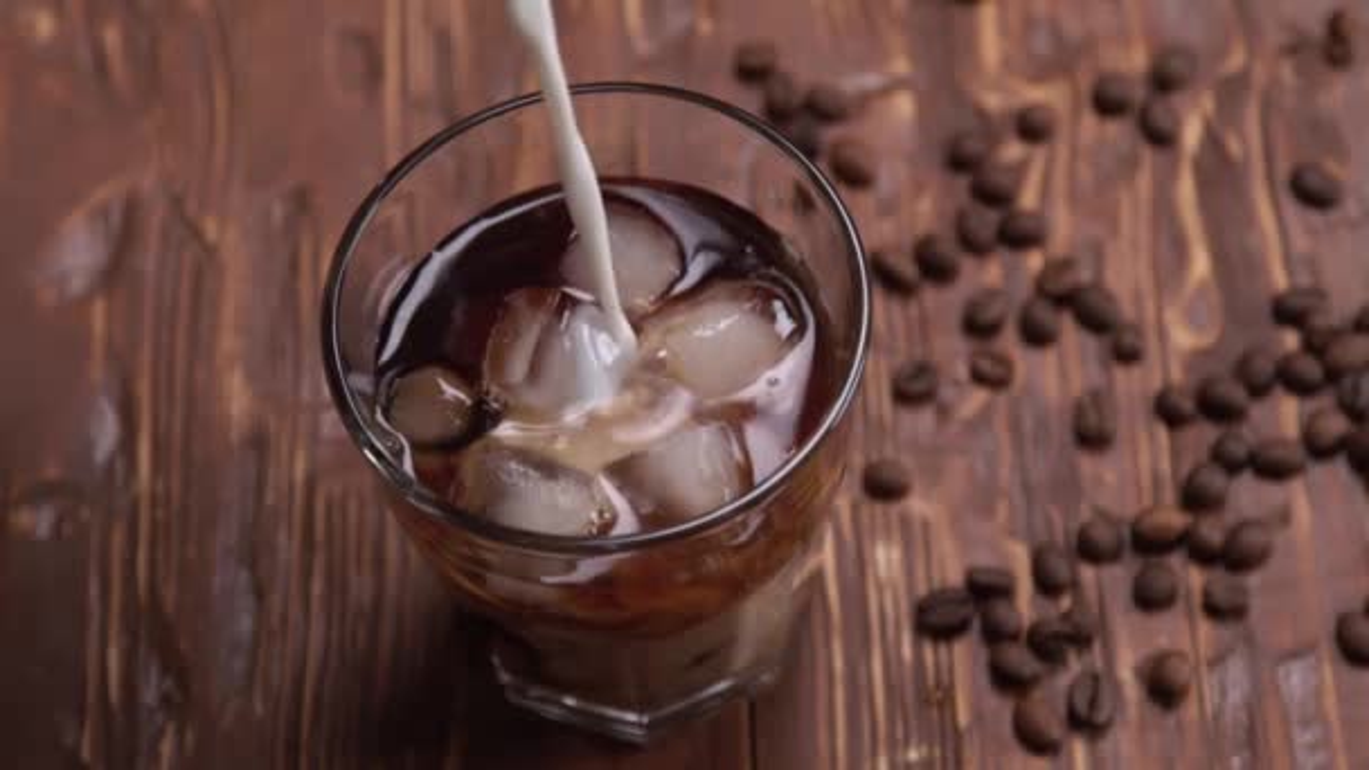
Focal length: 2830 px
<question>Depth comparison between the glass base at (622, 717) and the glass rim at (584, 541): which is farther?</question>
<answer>The glass base is further away.</answer>
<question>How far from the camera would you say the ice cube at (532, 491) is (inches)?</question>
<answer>The depth is 17.7 in.</answer>
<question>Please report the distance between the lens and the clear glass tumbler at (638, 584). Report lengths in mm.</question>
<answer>Estimated at 443 mm.</answer>
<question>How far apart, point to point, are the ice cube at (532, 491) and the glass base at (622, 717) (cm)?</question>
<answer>Close to 6.8 cm.</answer>
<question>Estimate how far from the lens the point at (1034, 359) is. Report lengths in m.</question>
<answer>0.539 m from the camera.</answer>
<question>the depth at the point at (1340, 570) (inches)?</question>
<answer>Somewhere near 20.4 in.</answer>
